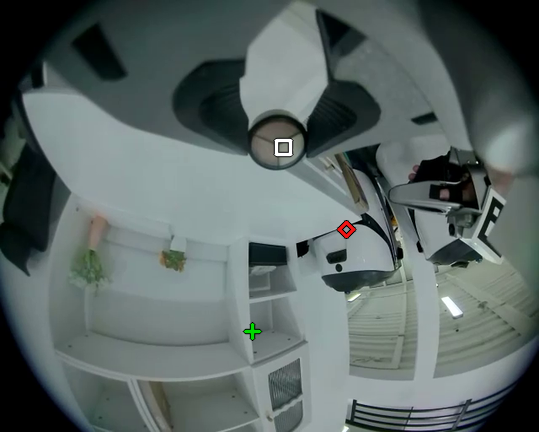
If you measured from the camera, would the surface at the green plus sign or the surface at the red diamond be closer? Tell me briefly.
Looks like the surface at the green plus sign.
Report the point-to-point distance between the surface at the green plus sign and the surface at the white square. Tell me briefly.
83.5 cm or so.
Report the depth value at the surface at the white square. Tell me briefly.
Roughly 7.5 cm.
